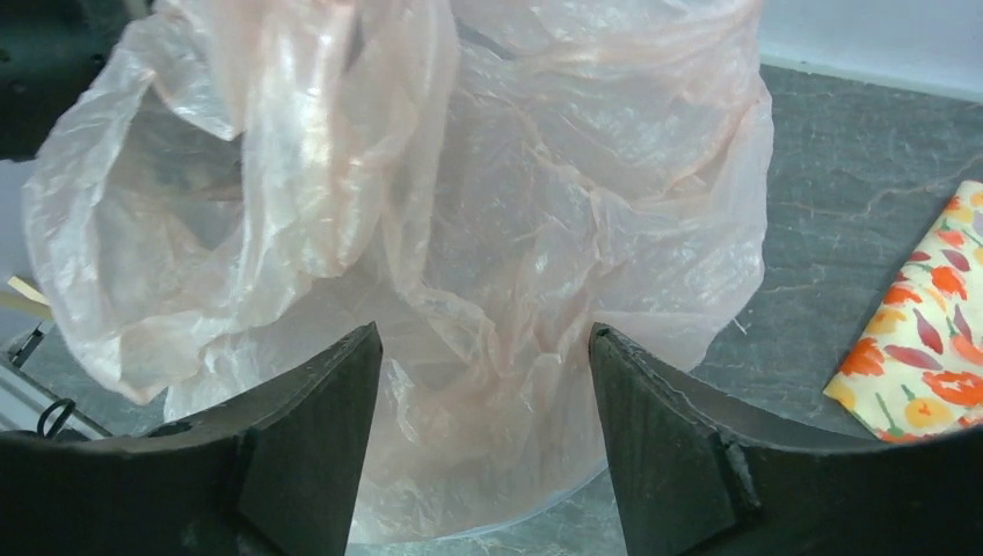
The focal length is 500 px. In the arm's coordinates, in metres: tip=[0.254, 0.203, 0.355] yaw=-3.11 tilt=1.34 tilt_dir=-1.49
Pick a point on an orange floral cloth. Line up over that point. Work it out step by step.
Orange floral cloth: at (905, 382)
Where the gripper would land: (560, 459)
Error right in the picture ≈ 0.275 m
Error up in the picture ≈ 0.047 m
Picture right, in the arm's axes = (cos(yaw), sin(yaw)) = (cos(-3.11), sin(-3.11)) = (-1.000, -0.032)
Picture up, in the arm's axes = (-sin(yaw), cos(yaw)) = (0.032, -1.000)
Move = error right × picture right + error up × picture up = 0.275 × (-1.000, -0.032) + 0.047 × (0.032, -1.000) = (-0.273, -0.056) m
Target = tip + move = (0.254, 0.203) + (-0.273, -0.056) = (-0.019, 0.147) m
Length of the move = √((-0.273)² + (-0.056)²) = 0.279 m
Lined up already (within 0.02 m)? 0.279 ≥ 0.02, so no
